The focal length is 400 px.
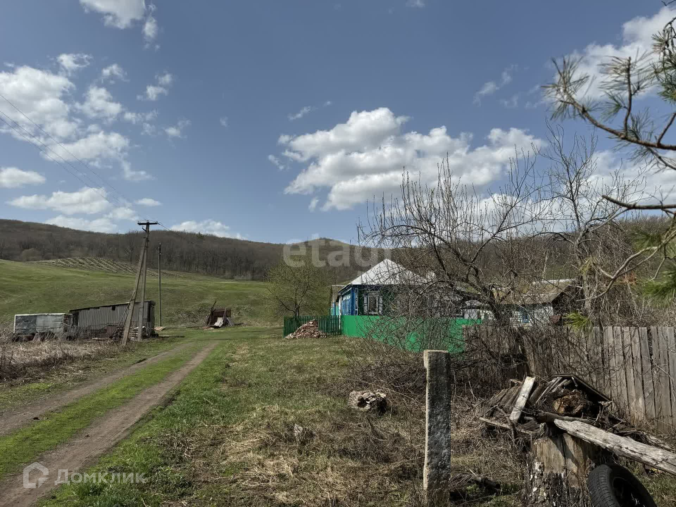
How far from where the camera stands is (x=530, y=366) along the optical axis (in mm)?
6895

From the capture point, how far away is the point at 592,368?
6.27 m

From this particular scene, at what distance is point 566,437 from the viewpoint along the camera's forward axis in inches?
156

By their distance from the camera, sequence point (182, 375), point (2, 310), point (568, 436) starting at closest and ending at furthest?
point (568, 436)
point (182, 375)
point (2, 310)

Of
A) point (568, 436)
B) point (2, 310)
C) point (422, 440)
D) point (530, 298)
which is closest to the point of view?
point (568, 436)

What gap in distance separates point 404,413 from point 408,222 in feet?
11.6

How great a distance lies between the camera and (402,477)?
483 cm

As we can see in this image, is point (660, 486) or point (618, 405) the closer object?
point (660, 486)

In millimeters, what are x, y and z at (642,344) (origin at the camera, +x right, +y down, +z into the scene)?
(4339, 1302, 5762)

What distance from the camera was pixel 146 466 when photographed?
197 inches

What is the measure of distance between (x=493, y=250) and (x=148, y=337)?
89.2 feet

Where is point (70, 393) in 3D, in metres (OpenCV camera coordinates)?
(-6.47, 3.38, 9.77)

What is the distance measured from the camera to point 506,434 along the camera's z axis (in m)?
5.42

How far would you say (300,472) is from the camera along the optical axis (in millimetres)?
4965

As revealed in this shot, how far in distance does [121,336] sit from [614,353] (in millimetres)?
27611

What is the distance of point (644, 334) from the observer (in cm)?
574

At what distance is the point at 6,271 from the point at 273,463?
78973 millimetres

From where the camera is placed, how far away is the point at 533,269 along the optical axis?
7270 mm

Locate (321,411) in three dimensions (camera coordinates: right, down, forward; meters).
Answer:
(-0.31, 3.05, 7.78)

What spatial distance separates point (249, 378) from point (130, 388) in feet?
10.3

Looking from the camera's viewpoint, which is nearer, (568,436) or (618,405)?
(568,436)

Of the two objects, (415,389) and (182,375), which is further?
(182,375)

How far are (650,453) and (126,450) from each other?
19.8 ft
